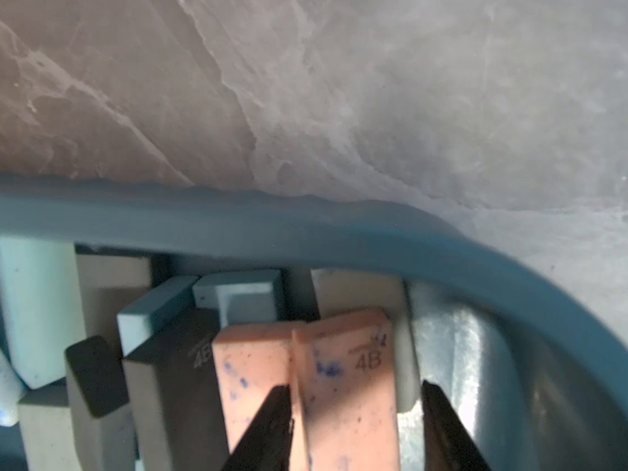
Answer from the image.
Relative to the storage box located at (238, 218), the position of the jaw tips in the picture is lower.
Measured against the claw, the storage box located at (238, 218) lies left.
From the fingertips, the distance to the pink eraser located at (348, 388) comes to 0.007 meters.
